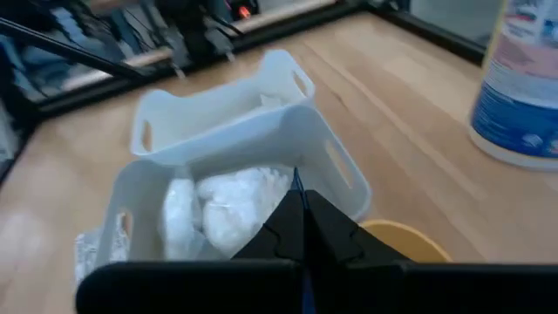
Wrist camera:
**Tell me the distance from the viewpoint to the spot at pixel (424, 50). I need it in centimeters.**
44.4 cm

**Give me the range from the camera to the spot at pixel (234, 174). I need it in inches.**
10.2 in

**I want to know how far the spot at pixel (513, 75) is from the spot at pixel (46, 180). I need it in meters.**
0.572 m

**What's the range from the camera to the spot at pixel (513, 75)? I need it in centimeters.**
22.3 cm

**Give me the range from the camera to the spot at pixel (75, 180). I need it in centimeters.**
40.0 cm

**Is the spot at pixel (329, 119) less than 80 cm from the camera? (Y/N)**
Y

